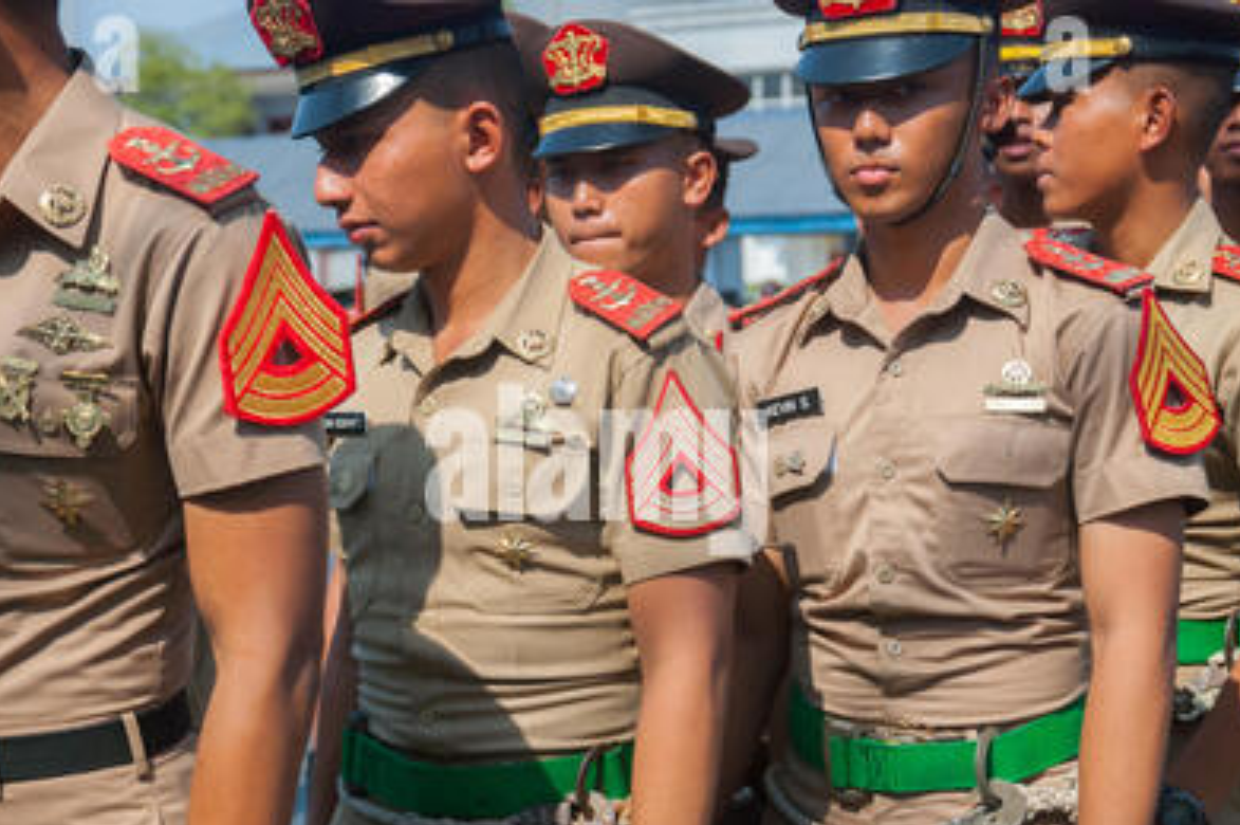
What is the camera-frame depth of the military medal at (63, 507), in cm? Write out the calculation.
Edge pixels: (40, 501), (92, 501)
Actual size across the line of sight ~ 6.7 cm
Apparent size = 92 - 40 = 52 px
Focal length ~ 1950 px
Depth = focal length * actual size / apparent size = 1950 * 6.7 / 52 = 251.2 cm
